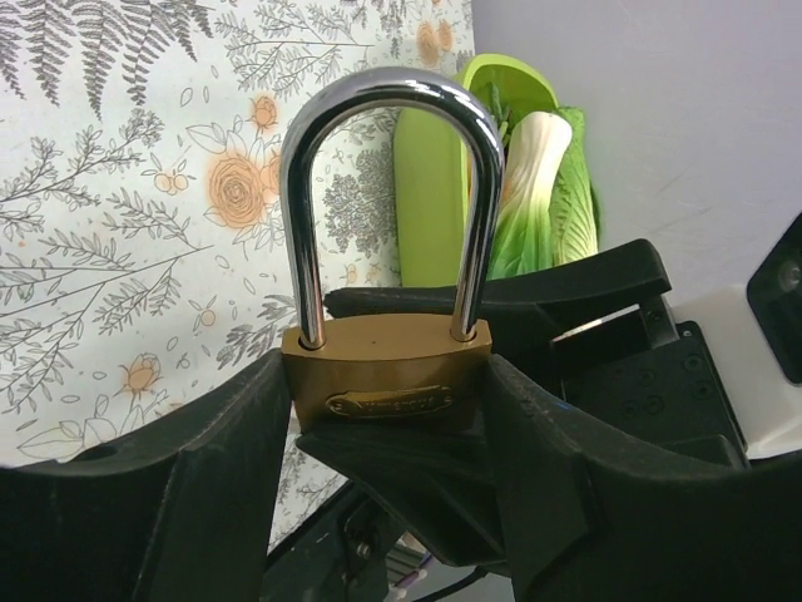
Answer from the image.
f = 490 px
Would the brass padlock need a longer hook than the steel shackle to pull it in to the camera? Answer: yes
If you index the photo as a matrix with rows counted from the top, does the brass padlock sit in a later row than the steel shackle? Answer: yes
Suppose a cable pulls the steel shackle and the brass padlock toward the lens at the same speed. Does the steel shackle arrive first? Answer: yes
